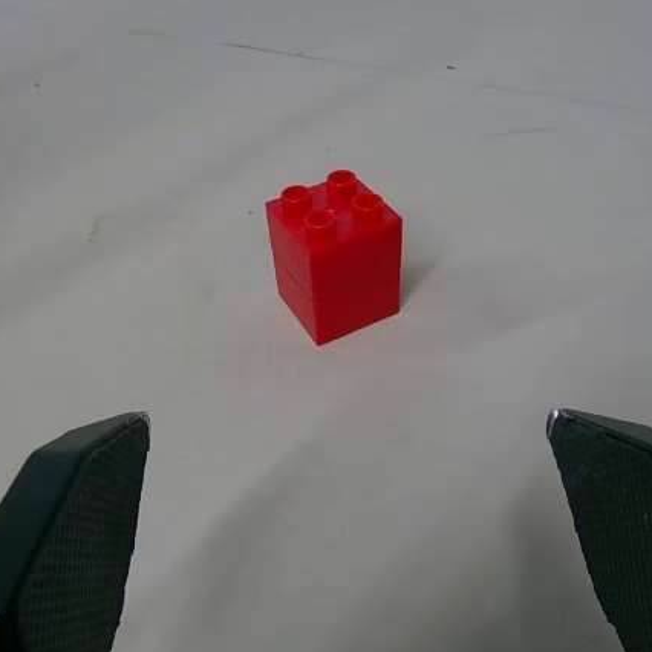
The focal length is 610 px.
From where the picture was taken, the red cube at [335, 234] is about 168 mm away.
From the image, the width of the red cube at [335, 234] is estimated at 42 mm.
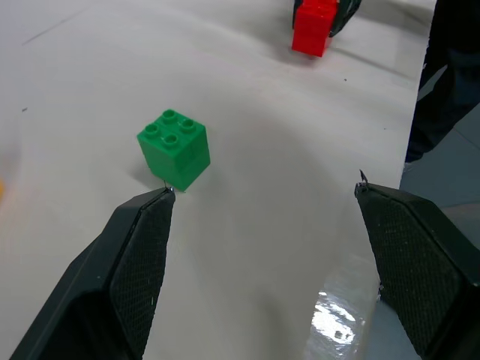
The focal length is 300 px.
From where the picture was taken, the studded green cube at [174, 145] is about 178 mm away.
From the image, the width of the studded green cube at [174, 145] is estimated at 47 mm.
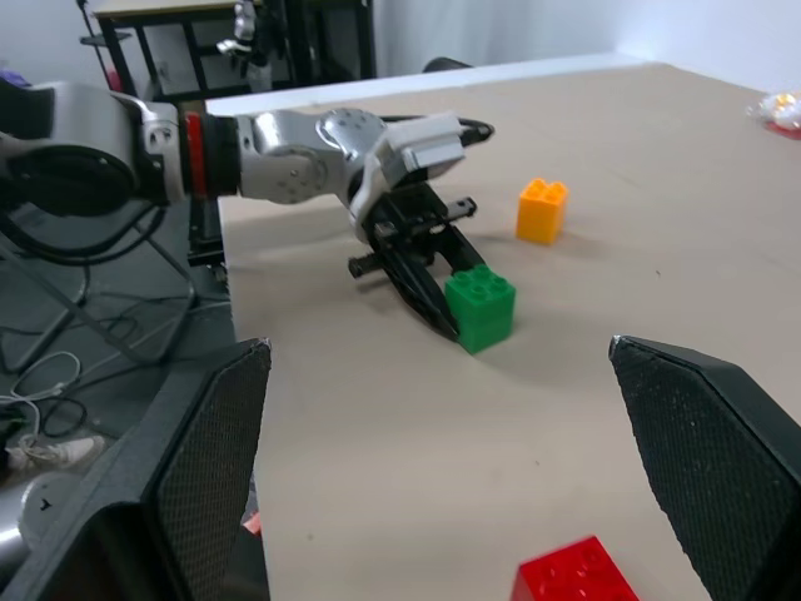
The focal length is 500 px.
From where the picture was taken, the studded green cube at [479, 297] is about 280 mm away.
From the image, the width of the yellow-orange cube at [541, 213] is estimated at 35 mm.
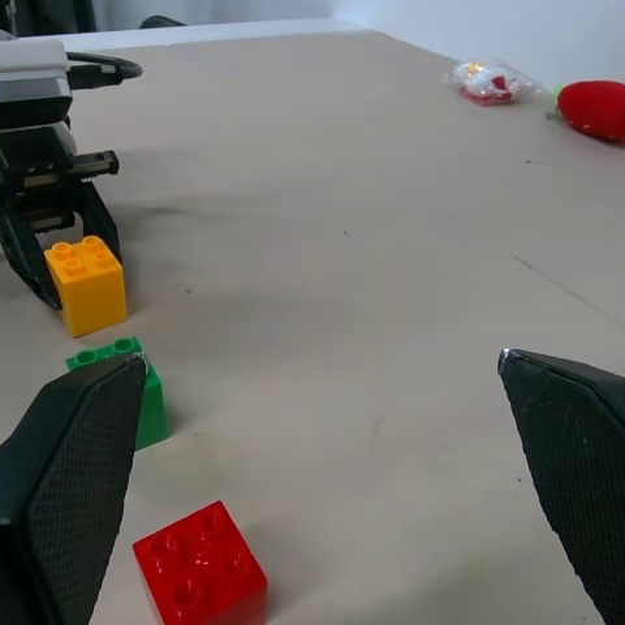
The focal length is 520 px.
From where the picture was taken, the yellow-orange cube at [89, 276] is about 251 mm away.
